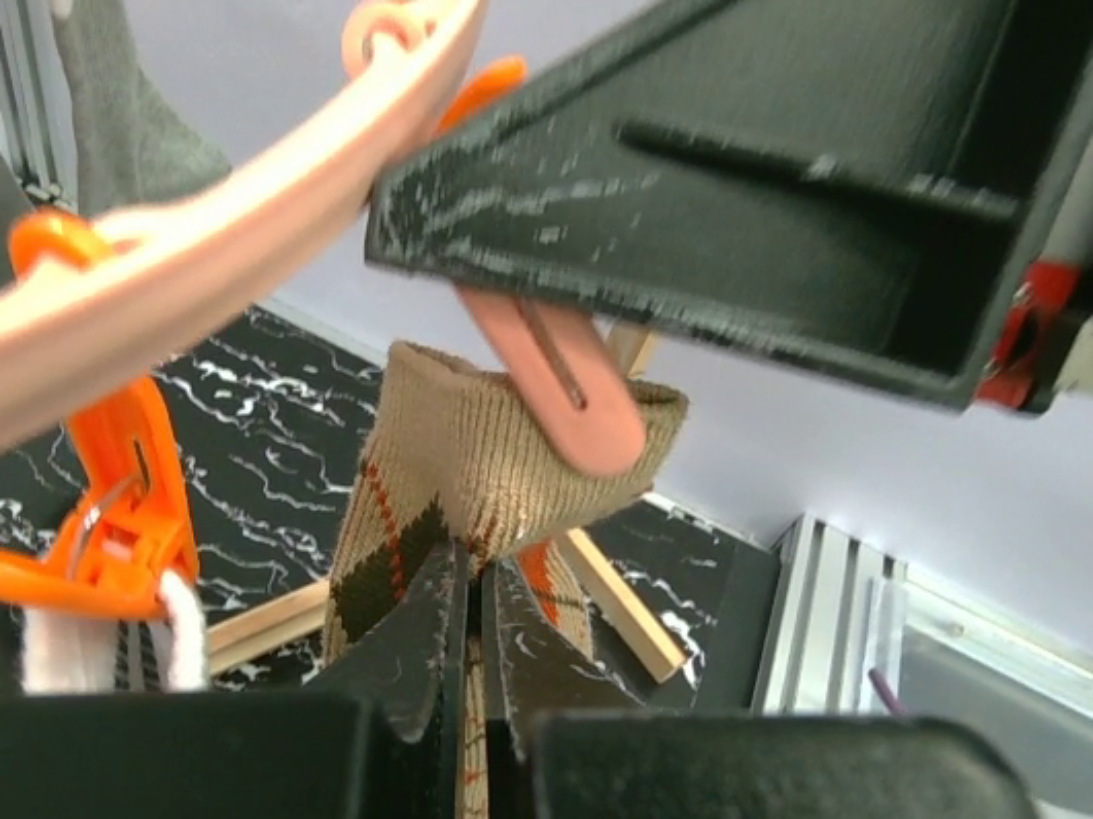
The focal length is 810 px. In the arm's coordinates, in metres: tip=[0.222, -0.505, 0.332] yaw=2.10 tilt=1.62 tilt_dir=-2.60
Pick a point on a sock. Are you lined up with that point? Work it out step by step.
Sock: pixel (490, 461)
Going straight down, the gripper lands at: (482, 572)
Gap right in the picture ≈ -0.005 m
Gap up in the picture ≈ 0.004 m
Picture right, in the arm's axes = (cos(yaw), sin(yaw)) = (cos(2.10), sin(2.10)) = (-0.505, 0.863)
Picture up, in the arm's axes = (-sin(yaw), cos(yaw)) = (-0.863, -0.505)
Move = gap right × picture right + gap up × picture up = -0.005 × (-0.505, 0.863) + 0.004 × (-0.863, -0.505) = (-0.001, -0.006) m
Goal = tip + move = (0.222, -0.505) + (-0.001, -0.006) = (0.221, -0.511) m
Distance to move = √((-0.001)² + (-0.006)²) = 0.006 m
Lined up (within 0.02 m)? 0.006 < 0.02, so yes
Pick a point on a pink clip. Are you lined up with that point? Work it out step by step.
Pink clip: pixel (552, 369)
Going straight down, the gripper lands at: (482, 572)
Gap right in the picture ≈ 0.000 m
Gap up in the picture ≈ 0.007 m
Picture right, in the arm's axes = (cos(yaw), sin(yaw)) = (cos(2.10), sin(2.10)) = (-0.505, 0.863)
Picture up, in the arm's axes = (-sin(yaw), cos(yaw)) = (-0.863, -0.505)
Move = gap right × picture right + gap up × picture up = 0.000 × (-0.505, 0.863) + 0.007 × (-0.863, -0.505) = (-0.006, -0.004) m
Goal = tip + move = (0.222, -0.505) + (-0.006, -0.004) = (0.216, -0.509) m
Distance to move = √((-0.006)² + (-0.004)²) = 0.007 m
Lined up (within 0.02 m)? 0.007 < 0.02, so yes
